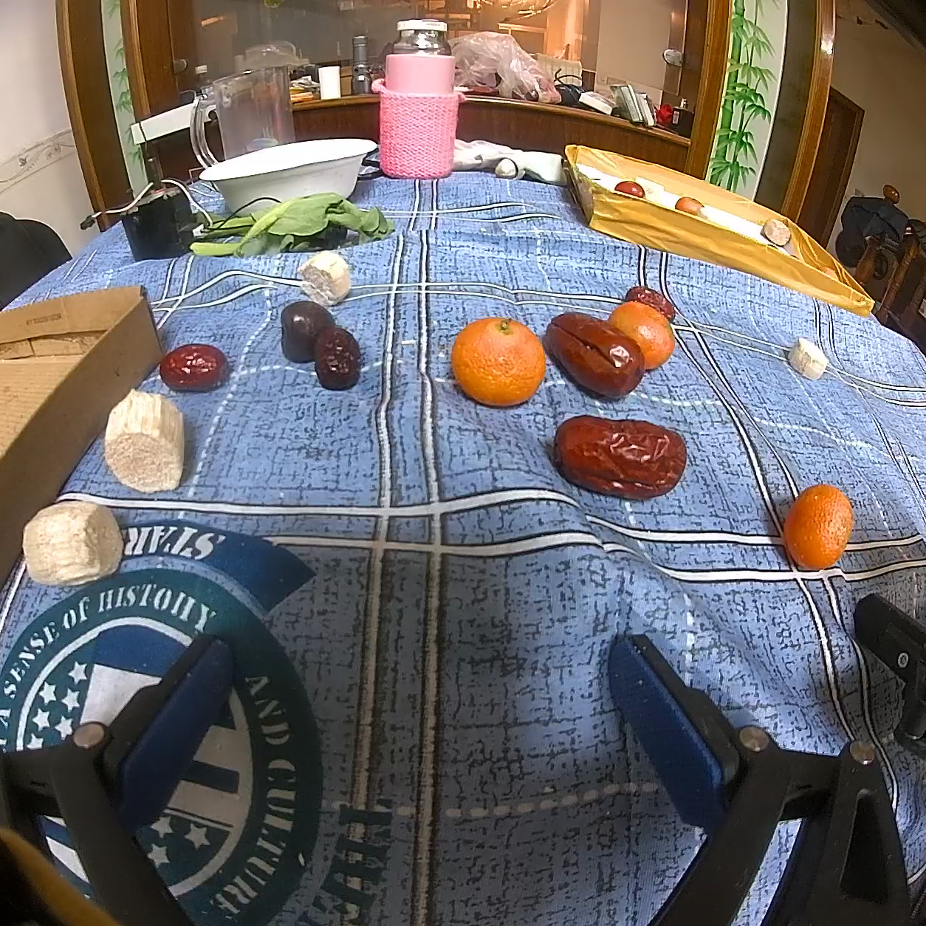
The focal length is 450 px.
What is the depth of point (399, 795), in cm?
8.8
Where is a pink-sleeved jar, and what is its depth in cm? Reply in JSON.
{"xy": [419, 126], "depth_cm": 31.8}
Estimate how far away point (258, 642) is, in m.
0.110
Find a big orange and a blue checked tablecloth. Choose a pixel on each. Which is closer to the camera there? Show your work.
Big orange: pixel (498, 360), depth ≈ 14.8 cm
Blue checked tablecloth: pixel (500, 591), depth ≈ 11.8 cm
Comparison: 11.8 < 14.8
Closer: blue checked tablecloth
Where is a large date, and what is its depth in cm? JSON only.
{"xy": [619, 455], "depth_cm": 12.6}
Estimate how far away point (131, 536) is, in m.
0.129
